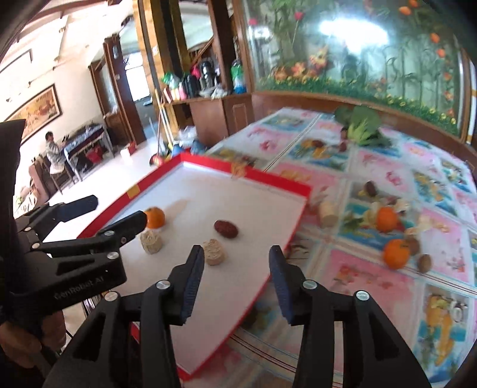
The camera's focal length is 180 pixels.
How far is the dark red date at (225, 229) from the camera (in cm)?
22.2
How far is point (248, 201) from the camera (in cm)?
26.4
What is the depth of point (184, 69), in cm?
169.8
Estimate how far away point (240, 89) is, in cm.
131.9
